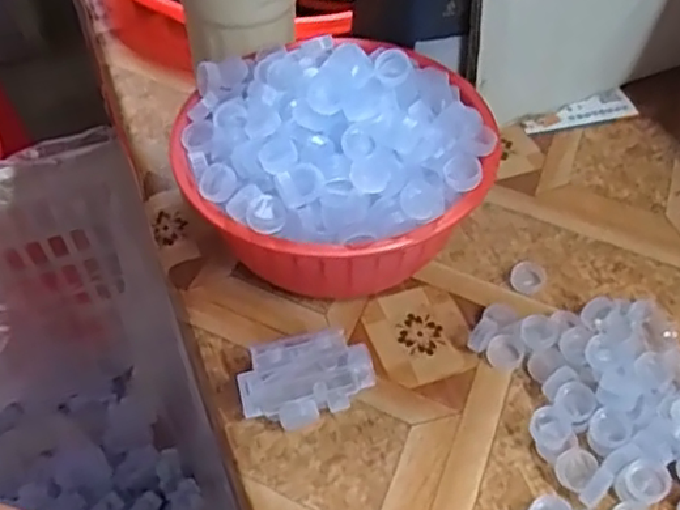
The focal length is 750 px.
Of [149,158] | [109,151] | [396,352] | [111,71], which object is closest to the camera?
[396,352]

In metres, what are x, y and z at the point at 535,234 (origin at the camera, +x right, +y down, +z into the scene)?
(0.127, -0.013, 0.484)

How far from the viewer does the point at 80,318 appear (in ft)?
3.66

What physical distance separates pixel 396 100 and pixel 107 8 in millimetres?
358

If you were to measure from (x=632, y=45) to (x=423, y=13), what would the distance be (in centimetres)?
17.4

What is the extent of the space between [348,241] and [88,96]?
1.50m

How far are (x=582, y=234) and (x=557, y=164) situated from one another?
0.07m

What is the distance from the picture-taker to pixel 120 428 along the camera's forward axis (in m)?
1.12

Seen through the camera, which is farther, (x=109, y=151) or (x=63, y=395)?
(x=63, y=395)

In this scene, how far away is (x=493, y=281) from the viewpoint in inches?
18.06

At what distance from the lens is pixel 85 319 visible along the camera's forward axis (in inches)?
44.10

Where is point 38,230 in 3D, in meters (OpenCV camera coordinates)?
(-0.411, -0.033, 1.030)

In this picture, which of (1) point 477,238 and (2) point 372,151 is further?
(1) point 477,238

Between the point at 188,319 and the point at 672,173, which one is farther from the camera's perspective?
the point at 672,173

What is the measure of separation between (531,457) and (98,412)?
0.90 metres

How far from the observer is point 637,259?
472mm

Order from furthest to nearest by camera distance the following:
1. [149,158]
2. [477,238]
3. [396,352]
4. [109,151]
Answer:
[109,151] > [149,158] > [477,238] > [396,352]

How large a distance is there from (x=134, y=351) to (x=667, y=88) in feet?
2.68

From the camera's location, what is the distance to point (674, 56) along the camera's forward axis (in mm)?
574

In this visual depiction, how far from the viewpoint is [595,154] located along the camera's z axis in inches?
21.00

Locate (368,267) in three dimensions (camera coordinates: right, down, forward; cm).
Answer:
(1.5, 0.7, 39.9)

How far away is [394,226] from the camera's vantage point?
0.38 meters

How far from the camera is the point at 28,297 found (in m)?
1.08
